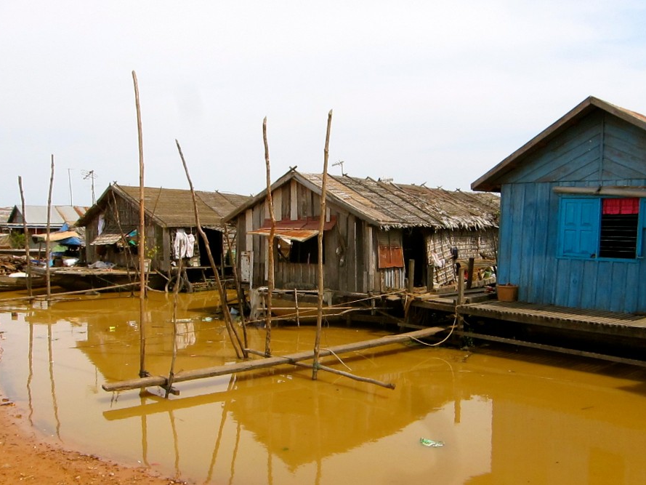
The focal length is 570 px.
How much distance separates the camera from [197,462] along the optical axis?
20.8ft

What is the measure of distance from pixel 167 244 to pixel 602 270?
602 inches

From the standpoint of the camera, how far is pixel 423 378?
954cm

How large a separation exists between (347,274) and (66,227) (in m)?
18.6

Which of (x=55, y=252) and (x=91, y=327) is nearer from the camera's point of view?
(x=91, y=327)

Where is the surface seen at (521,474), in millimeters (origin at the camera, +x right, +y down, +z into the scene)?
(2066, 2415, 5927)

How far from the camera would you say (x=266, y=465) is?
20.5ft

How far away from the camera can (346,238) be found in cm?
1372

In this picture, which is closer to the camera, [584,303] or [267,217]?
[584,303]

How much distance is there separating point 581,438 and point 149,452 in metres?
5.09

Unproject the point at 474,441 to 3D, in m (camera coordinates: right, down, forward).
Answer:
(1.82, 2.39, 6.86)

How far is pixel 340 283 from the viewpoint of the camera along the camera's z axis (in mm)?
13892

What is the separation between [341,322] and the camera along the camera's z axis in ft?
47.6

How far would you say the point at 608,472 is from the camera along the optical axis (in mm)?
5956

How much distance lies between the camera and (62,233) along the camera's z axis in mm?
26253

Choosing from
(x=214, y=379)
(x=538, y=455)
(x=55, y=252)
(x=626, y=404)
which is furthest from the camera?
(x=55, y=252)

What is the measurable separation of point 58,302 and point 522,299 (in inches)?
574

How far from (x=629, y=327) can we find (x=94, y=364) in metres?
9.09

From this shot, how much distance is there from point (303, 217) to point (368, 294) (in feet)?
9.14

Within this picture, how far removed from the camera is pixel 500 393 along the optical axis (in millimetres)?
8624

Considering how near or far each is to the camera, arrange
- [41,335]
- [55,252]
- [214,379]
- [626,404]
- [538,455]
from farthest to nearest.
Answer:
[55,252] > [41,335] > [214,379] > [626,404] > [538,455]

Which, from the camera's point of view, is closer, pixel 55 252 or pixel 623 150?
pixel 623 150

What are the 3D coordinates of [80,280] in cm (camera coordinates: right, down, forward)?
(-865, 135, 2079)
